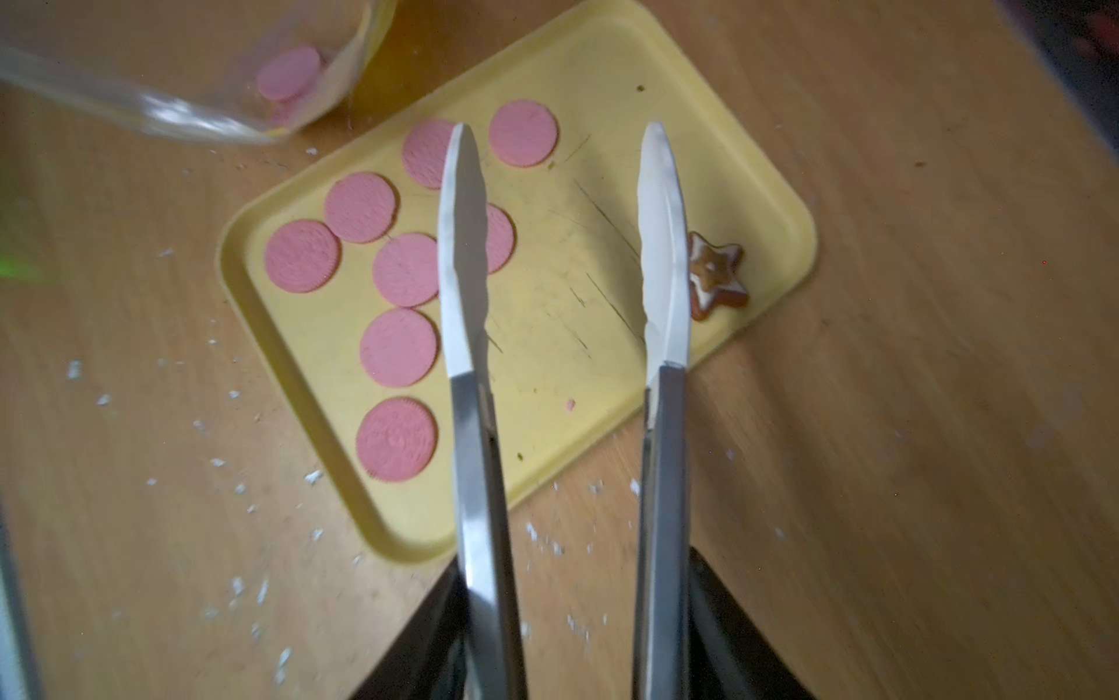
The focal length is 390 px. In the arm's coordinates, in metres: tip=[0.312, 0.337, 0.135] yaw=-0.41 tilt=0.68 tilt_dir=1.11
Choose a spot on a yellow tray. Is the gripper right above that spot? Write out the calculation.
Yellow tray: at (605, 90)
Where the gripper would land: (558, 495)
Gap right in the picture: about 0.028 m
Gap up in the picture: about 0.239 m
Picture right, in the arm's axes = (cos(yaw), sin(yaw)) = (cos(-0.41), sin(-0.41)) = (0.917, -0.399)
Picture up, in the arm's axes = (-sin(yaw), cos(yaw)) = (0.399, 0.917)
Move = gap right * picture right + gap up * picture up = 0.028 * (0.917, -0.399) + 0.239 * (0.399, 0.917) = (0.121, 0.208) m
Goal = tip + move = (0.312, 0.337) + (0.121, 0.208) = (0.433, 0.545) m
Length of the move = sqrt(0.121^2 + 0.208^2) = 0.241 m
Lined up (within 0.02 m)? 0.241 >= 0.02, so no
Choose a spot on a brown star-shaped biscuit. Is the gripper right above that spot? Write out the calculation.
Brown star-shaped biscuit: at (714, 275)
Where the gripper would land: (558, 495)
Gap right in the picture: about 0.088 m
Gap up in the picture: about 0.114 m
Picture right, in the arm's axes = (cos(yaw), sin(yaw)) = (cos(-0.41), sin(-0.41)) = (0.917, -0.399)
Picture up, in the arm's axes = (-sin(yaw), cos(yaw)) = (0.399, 0.917)
Move = gap right * picture right + gap up * picture up = 0.088 * (0.917, -0.399) + 0.114 * (0.399, 0.917) = (0.126, 0.069) m
Goal = tip + move = (0.312, 0.337) + (0.126, 0.069) = (0.438, 0.406) m
Length of the move = sqrt(0.126^2 + 0.069^2) = 0.144 m
Lined up (within 0.02 m)? 0.144 >= 0.02, so no
